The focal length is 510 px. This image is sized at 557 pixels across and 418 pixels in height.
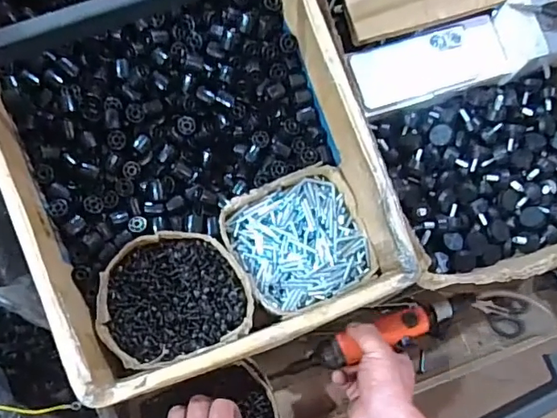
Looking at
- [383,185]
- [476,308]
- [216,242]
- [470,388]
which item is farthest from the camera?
[470,388]

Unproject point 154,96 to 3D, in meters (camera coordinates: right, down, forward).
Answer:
(-0.144, -0.128, 0.612)

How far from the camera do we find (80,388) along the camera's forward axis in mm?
438

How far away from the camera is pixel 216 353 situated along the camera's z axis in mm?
466

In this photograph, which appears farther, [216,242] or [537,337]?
[537,337]

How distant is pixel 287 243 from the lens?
60.6 cm

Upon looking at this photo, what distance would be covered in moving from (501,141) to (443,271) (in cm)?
19.0

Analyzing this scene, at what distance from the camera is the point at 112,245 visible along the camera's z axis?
0.574 m

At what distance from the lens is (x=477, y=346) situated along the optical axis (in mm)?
727

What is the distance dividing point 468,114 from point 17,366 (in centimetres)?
64.0

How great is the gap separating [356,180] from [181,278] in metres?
0.230

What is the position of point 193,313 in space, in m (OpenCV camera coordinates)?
(-0.097, 0.120, 0.572)

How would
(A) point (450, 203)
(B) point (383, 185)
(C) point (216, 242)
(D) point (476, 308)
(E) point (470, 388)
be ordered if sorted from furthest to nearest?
(E) point (470, 388) → (D) point (476, 308) → (A) point (450, 203) → (C) point (216, 242) → (B) point (383, 185)

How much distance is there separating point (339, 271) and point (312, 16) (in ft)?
0.904

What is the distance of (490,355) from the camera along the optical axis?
0.685 m

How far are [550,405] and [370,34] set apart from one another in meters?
0.456

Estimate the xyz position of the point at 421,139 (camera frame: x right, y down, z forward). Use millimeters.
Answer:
(177, -84, 650)

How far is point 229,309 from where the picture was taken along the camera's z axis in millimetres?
575

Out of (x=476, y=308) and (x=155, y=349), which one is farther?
(x=476, y=308)

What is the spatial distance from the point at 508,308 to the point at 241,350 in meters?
0.465

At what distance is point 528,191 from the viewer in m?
0.664

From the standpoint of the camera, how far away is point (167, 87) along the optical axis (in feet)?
2.024

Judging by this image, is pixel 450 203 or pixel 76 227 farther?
pixel 450 203
